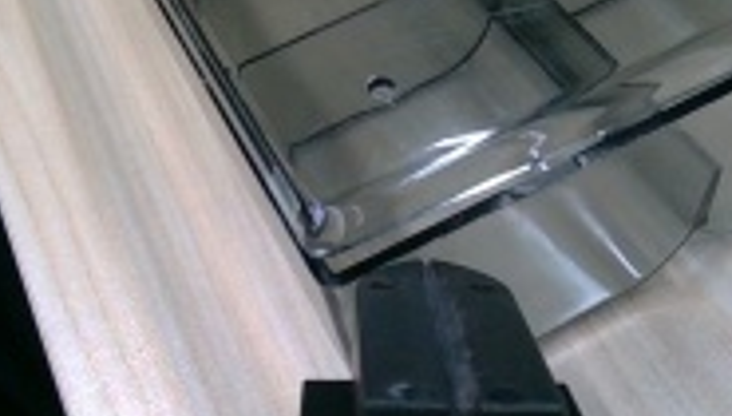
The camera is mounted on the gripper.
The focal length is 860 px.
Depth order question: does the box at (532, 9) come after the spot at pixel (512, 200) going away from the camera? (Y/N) Y
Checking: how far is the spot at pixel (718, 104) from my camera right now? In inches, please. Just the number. 4.4
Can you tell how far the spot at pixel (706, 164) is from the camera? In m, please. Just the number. 0.124
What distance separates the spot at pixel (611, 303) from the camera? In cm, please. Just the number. 14.5
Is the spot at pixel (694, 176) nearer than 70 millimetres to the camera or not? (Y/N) N
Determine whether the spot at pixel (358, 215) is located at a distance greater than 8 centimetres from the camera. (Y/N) Y
